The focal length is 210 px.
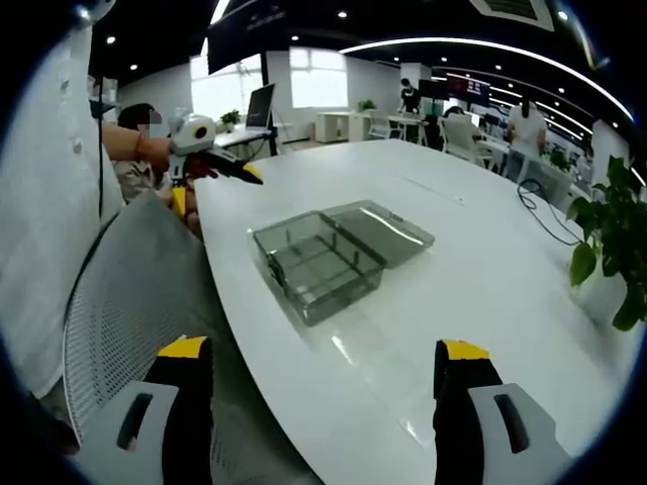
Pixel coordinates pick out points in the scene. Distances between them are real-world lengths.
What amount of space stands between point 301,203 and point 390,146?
0.81 meters

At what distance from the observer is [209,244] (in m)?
0.37

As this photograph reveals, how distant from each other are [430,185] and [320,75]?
539.8 centimetres

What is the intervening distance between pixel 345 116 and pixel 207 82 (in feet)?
10.54

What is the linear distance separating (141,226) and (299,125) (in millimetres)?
5255

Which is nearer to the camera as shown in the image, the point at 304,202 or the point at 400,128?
the point at 304,202

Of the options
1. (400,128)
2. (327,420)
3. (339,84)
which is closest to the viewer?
(327,420)

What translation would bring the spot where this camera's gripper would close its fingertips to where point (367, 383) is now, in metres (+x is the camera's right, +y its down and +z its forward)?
(0.039, 0.073, 0.052)

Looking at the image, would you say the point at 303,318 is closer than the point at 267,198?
Yes

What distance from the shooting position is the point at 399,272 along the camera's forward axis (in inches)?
11.79

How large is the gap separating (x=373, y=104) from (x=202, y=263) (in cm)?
451.6

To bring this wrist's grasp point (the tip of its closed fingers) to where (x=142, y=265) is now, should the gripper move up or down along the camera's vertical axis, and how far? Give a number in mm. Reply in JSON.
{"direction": "up", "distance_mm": 39}

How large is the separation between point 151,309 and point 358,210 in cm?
36.4

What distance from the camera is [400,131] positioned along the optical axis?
10.375ft

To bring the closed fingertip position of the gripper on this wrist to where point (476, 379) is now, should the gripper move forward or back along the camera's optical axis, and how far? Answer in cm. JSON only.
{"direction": "back", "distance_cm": 6.5}

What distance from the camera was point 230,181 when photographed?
655 millimetres

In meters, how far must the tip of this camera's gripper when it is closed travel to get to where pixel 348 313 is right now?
0.13

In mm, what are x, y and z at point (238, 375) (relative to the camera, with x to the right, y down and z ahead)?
(-96, 142, 192)

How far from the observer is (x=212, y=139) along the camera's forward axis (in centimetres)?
30.9

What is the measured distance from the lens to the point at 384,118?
306.3 cm

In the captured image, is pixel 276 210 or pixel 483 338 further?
pixel 276 210

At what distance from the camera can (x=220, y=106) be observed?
3507 millimetres

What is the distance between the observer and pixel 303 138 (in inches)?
190.20

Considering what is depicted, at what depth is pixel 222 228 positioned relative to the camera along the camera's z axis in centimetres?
41.3

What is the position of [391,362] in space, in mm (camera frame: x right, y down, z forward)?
(71, 121, 193)

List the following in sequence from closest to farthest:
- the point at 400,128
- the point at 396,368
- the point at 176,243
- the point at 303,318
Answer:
the point at 396,368 < the point at 303,318 < the point at 176,243 < the point at 400,128

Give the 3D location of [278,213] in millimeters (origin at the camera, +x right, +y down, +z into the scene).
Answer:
(-98, -72, 449)
